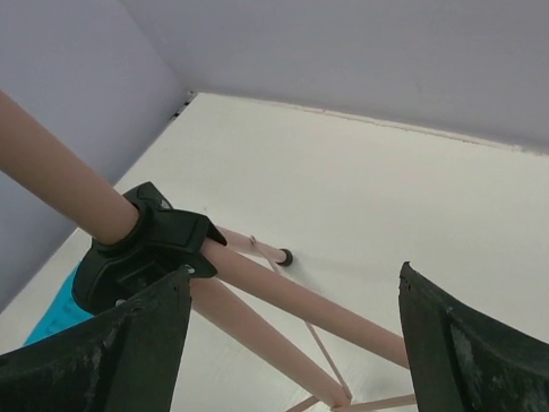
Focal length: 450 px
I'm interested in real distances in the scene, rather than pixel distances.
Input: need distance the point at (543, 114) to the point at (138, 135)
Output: about 66.9 centimetres
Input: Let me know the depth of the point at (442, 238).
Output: about 43.5 centimetres
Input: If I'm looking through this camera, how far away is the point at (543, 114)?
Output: about 41.5 centimetres
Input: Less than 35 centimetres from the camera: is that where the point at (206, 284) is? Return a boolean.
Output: true
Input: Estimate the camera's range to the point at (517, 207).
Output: about 41.6 centimetres
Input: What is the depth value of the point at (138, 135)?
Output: about 84.4 centimetres
